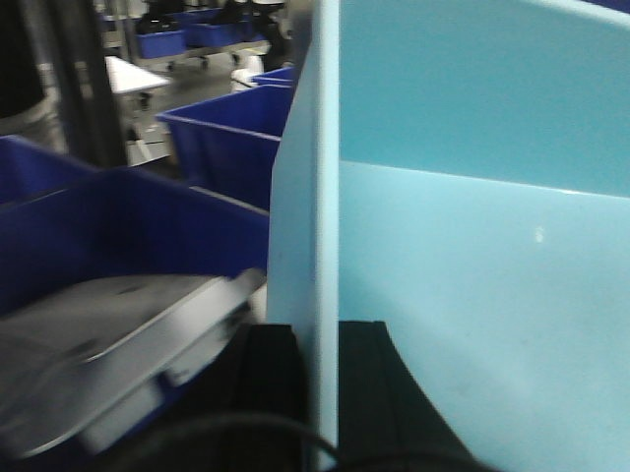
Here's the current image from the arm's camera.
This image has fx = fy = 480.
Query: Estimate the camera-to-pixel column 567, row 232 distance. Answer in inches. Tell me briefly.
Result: Depth: 9.1 inches.
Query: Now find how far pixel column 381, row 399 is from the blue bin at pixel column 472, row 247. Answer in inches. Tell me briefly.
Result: About 5.8 inches, straight-line.
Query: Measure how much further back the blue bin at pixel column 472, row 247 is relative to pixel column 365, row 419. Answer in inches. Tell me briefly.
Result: That's about 5.4 inches.
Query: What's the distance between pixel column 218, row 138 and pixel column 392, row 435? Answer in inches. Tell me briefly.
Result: Somewhere around 33.5 inches.
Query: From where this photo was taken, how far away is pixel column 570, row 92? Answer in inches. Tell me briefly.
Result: I'd say 8.3 inches.
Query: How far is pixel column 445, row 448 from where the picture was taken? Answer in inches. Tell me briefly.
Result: Its depth is about 2.8 inches.
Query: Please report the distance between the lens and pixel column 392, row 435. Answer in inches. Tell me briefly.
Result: Close to 2.9 inches.
